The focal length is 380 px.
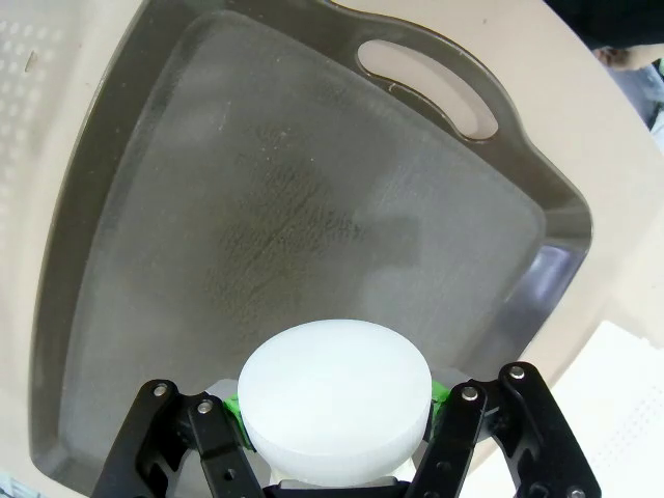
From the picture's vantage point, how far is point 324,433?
8.8 centimetres

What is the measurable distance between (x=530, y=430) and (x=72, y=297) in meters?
0.23

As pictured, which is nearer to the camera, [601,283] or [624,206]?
[624,206]

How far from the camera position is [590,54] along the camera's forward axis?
187mm

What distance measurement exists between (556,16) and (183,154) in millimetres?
243

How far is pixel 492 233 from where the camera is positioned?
8.63 inches

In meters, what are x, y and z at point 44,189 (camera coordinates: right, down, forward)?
(-0.167, -0.039, 0.170)

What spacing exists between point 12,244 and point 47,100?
0.306 ft

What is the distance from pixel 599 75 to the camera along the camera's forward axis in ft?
0.63

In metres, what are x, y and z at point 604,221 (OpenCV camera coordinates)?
(0.208, -0.027, 0.235)

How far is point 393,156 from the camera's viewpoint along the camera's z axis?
19.4 centimetres

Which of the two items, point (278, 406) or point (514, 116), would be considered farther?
point (514, 116)

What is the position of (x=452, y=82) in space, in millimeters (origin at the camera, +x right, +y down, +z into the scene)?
(64, -93, 179)

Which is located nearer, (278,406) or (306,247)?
(278,406)

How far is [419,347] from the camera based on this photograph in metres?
0.24

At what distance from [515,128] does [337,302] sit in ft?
0.45

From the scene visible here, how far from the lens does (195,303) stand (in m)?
0.21

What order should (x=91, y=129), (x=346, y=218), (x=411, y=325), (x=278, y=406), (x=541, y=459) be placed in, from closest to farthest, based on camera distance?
(x=541, y=459) < (x=278, y=406) < (x=91, y=129) < (x=346, y=218) < (x=411, y=325)

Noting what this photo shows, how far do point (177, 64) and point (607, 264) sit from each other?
32.9 cm

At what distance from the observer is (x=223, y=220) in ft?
0.63

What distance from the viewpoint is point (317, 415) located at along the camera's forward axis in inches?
3.61

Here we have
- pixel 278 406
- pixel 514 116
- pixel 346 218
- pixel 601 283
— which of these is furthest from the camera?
pixel 601 283

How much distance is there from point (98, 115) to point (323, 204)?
0.406ft
